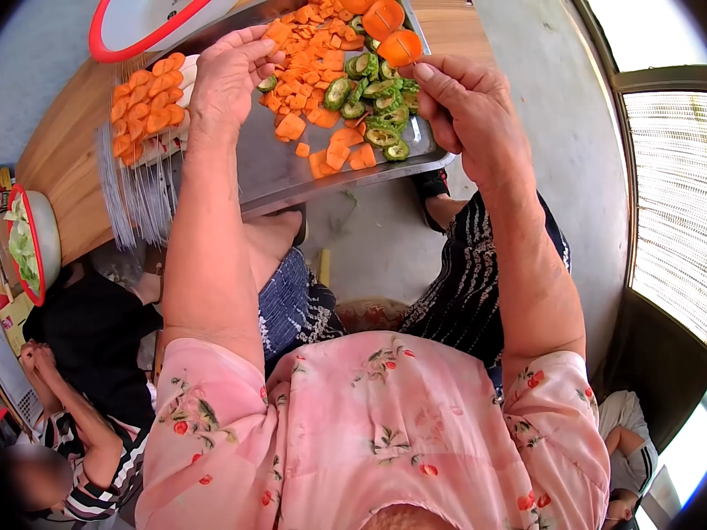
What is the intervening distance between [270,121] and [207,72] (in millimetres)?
174

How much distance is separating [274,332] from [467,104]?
296 mm

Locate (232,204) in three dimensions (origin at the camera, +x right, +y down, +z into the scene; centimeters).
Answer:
(-10.5, -5.2, 21.6)

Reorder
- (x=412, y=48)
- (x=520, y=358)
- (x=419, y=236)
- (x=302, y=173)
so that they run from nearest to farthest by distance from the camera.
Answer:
(x=412, y=48) → (x=520, y=358) → (x=302, y=173) → (x=419, y=236)

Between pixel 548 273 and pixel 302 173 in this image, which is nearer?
pixel 548 273

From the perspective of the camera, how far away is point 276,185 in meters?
0.378

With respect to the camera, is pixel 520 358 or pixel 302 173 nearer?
pixel 520 358

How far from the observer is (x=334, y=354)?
313mm

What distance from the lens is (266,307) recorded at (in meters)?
0.291

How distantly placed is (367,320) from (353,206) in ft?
1.095

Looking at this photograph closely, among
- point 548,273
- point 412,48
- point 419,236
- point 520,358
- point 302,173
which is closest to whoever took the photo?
point 412,48

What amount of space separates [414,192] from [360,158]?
0.331 meters

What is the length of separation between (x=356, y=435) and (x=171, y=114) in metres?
0.425

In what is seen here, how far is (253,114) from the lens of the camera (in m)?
0.334

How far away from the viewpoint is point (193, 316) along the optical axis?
0.639 ft

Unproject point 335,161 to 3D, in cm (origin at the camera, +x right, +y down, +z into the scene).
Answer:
(-2.4, -14.2, 35.2)

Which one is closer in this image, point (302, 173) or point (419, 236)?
point (302, 173)

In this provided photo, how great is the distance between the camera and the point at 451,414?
0.203 metres

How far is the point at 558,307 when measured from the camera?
0.192 metres

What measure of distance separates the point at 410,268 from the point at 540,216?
22.53 inches

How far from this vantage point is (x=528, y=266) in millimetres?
191

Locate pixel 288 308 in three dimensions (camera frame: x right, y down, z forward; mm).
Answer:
(-80, 53, 326)

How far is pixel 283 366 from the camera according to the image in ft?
0.951
